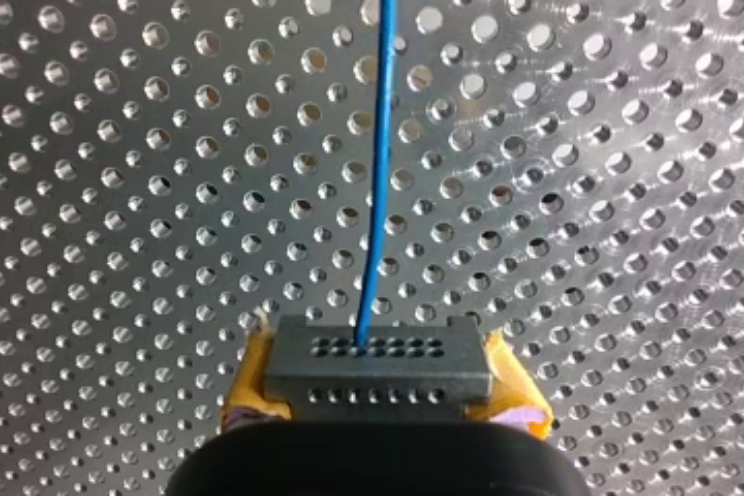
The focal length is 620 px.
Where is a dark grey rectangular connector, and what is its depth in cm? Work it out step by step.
Position in the image: (410, 377)
Edges: (267, 368), (488, 370)
Span in pixels = sqrt((488 - 267)^2 + (370 - 368)^2) = 221 px
True span ≈ 4.1 cm
Distance from the camera = focal length * true span / span in pixels = 620 * 4.1 / 221 = 11.5 cm
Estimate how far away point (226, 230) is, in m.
0.27
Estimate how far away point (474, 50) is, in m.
0.23
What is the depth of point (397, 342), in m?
0.12
